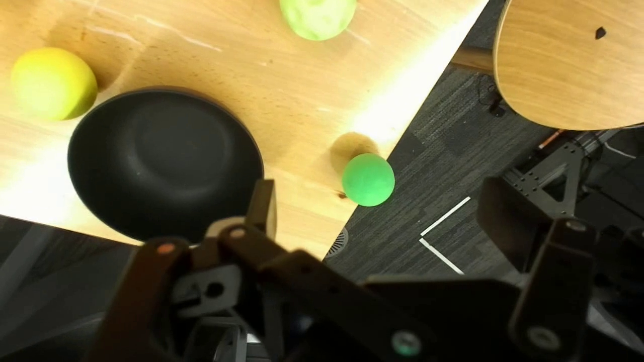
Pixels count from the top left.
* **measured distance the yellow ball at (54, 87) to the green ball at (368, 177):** 30.5 centimetres.
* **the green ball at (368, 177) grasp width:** 6.1 centimetres.
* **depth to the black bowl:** 40.8 centimetres.
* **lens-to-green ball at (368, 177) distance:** 41.4 centimetres.
